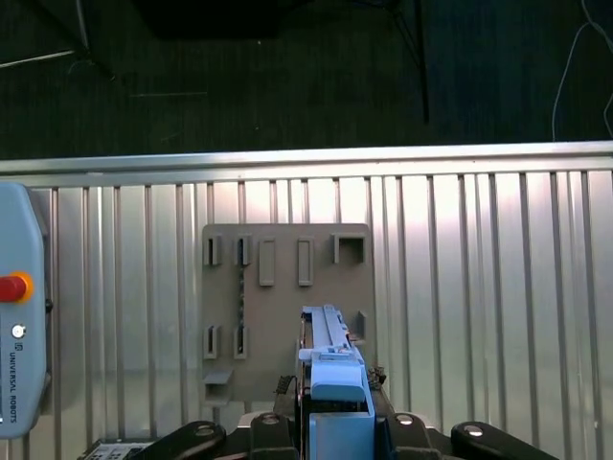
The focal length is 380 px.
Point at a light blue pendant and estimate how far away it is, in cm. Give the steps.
Position in the image: (20, 317)
Edge pixels: (26, 188), (26, 434)
Span in pixels = 434 − 188 = 246 px
Actual span ≈ 28.3 cm
Distance from the camera = focal length × actual span / span in pixels = 380 × 28.3 / 246 = 43.7 cm
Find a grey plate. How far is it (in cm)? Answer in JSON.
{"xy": [286, 288], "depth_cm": 46.3}
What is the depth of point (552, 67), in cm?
132.5
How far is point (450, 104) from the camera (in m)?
1.303
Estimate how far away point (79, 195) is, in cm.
47.5
